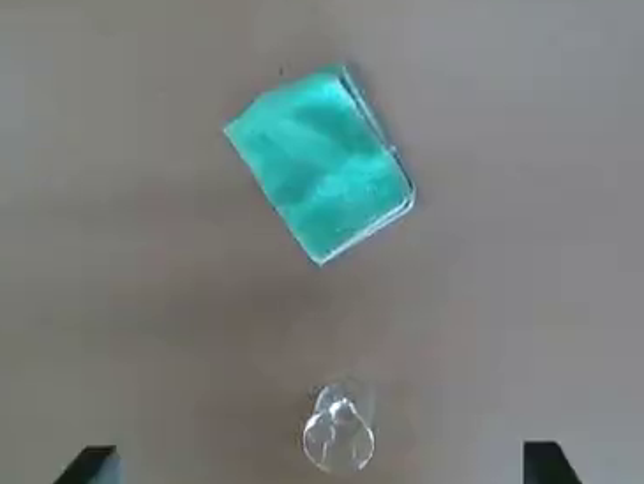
Measure the width of the folded green cloth seen at (323, 165) from the image.
~4.6 inches.
Need depth of the folded green cloth seen at (323, 165) from the camera.
~23.1 inches.
